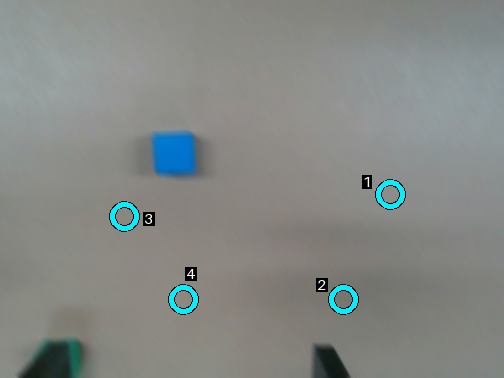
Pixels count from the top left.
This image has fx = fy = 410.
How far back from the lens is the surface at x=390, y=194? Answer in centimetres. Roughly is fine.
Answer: 61
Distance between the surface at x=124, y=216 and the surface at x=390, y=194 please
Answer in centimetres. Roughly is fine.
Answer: 38
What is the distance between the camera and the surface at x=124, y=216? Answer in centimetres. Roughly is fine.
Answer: 56
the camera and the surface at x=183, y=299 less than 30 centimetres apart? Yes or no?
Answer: no
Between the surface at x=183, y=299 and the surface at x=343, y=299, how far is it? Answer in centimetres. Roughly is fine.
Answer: 24
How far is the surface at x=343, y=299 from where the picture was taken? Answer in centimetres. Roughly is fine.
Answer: 63
